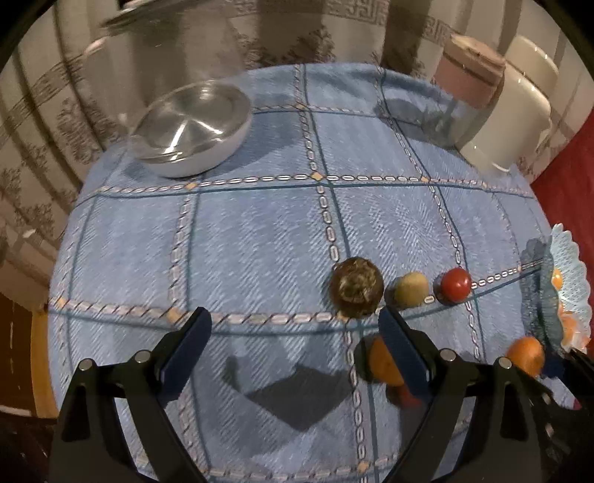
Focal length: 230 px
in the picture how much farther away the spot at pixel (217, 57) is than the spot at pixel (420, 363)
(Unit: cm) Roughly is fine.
roughly 18 centimeters
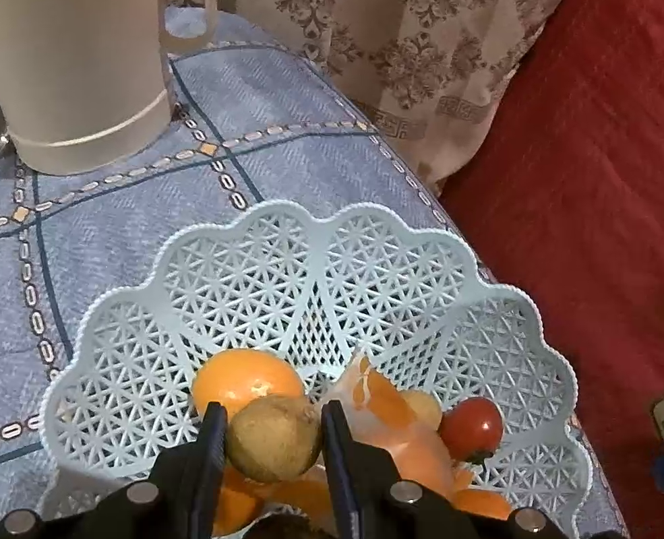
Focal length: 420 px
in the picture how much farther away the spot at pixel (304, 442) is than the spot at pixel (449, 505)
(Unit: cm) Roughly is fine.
roughly 3 centimeters
